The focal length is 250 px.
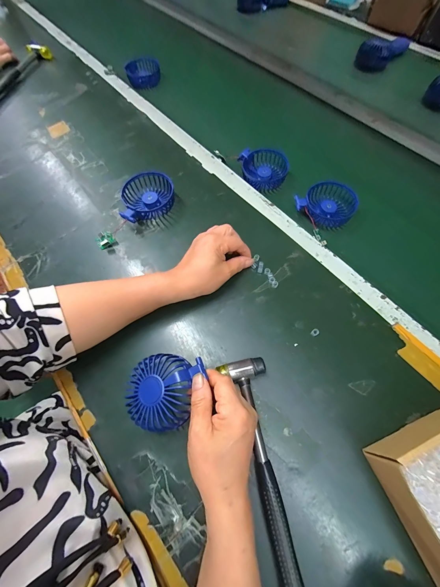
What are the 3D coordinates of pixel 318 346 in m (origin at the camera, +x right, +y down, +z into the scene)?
(0.134, 0.072, 0.344)

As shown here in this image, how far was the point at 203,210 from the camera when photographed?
44.8 cm

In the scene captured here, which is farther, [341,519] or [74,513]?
[341,519]

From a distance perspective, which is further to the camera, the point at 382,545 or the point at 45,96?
the point at 45,96

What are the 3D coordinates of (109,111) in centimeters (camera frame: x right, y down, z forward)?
(-25.1, -41.0, 57.0)

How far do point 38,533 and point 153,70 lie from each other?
910 mm

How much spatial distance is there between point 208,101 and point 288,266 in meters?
0.975

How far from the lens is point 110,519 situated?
0.240m

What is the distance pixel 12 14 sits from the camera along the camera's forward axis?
0.870 m

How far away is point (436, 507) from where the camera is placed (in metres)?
0.256

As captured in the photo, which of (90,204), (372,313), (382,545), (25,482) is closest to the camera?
(25,482)

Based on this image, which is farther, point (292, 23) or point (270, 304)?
point (292, 23)

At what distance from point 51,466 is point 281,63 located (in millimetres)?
1033

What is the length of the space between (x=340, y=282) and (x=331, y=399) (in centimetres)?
16.7

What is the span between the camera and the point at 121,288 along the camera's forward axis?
0.313 metres

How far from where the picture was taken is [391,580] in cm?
25.0

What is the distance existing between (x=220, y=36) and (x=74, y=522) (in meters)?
1.250

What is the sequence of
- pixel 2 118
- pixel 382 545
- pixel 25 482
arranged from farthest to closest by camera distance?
pixel 2 118 > pixel 382 545 > pixel 25 482

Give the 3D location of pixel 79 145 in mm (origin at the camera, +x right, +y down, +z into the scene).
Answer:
(-296, -311, 533)

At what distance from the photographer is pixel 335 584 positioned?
252 mm

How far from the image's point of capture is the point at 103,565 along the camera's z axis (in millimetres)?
214

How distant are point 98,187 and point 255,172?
0.309 meters

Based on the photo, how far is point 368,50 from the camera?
0.672 meters
